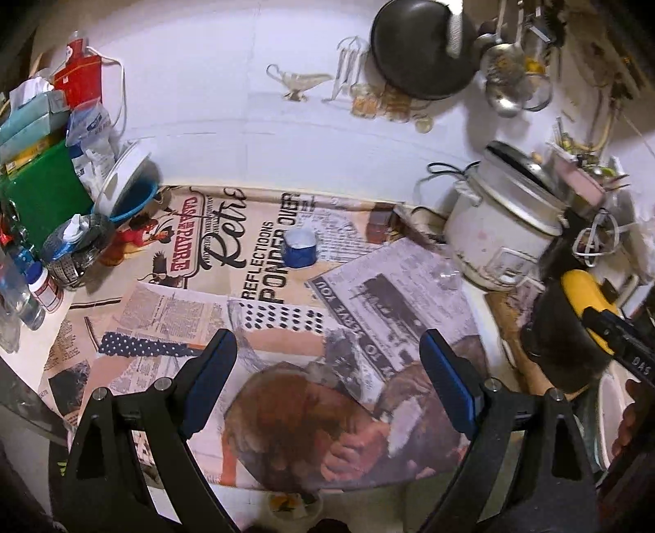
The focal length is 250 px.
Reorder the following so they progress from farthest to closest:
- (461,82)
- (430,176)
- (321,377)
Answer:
(430,176) → (461,82) → (321,377)

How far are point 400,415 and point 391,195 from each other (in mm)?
480

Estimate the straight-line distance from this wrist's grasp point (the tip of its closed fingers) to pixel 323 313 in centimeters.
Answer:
25.5

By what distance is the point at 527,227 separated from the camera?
346 millimetres

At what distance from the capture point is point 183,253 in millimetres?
419

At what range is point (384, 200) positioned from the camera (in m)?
0.591

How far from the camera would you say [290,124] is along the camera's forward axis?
0.459 metres

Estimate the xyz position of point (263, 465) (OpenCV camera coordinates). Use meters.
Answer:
(-0.073, 0.226, 0.212)

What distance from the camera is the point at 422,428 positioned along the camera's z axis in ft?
0.877

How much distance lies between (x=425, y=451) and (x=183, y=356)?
1.134ft

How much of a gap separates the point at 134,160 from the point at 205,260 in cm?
26.2

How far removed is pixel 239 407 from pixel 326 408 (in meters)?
0.107

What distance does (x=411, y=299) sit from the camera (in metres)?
0.431

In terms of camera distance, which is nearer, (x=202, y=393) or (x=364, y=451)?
(x=202, y=393)

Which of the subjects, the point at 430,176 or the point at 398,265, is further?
the point at 430,176

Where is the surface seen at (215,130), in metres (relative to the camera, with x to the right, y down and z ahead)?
(-0.242, -0.287, 0.450)

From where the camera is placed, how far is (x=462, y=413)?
0.065m

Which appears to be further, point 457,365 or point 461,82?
point 461,82

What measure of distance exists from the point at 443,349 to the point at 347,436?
0.776ft

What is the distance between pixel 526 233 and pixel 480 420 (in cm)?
44.5

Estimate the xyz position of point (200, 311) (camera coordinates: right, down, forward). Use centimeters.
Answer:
(-19.3, 7.1, 34.2)

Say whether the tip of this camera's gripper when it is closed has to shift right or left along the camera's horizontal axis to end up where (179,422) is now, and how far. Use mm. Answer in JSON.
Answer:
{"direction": "left", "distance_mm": 46}

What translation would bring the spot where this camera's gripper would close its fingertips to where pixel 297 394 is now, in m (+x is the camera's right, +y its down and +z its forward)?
(-0.039, 0.127, 0.154)

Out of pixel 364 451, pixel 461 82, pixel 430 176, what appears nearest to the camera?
pixel 364 451

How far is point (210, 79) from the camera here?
14.41 inches

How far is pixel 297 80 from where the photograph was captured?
1.285 feet

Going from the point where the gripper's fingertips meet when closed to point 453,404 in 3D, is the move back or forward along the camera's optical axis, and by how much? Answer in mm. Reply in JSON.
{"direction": "back", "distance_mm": 58}
